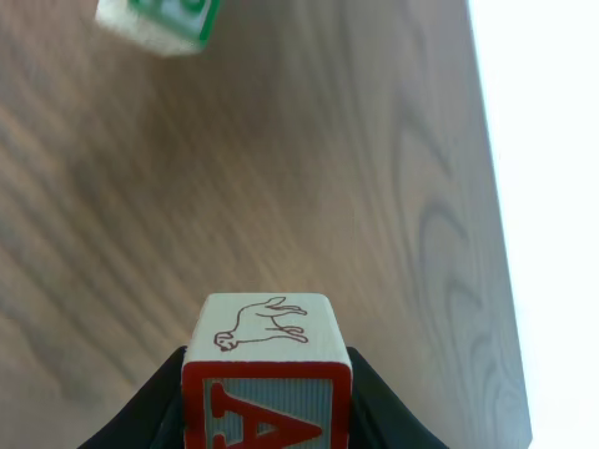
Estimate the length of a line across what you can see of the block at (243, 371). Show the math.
True size ≈ 2.9 cm
Edges: (182, 371), (351, 371)
Size in pixels = 351 - 182 = 169 px
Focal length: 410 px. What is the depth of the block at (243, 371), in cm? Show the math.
Depth = focal length * true size / size in pixels = 410 * 2.9 / 169 = 7.0 cm
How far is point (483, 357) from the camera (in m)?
0.50
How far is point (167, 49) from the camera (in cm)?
16.4
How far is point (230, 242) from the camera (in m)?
0.21
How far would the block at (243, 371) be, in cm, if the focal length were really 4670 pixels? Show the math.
Depth = focal length * true size / size in pixels = 4670 * 2.9 / 169 = 80.1 cm
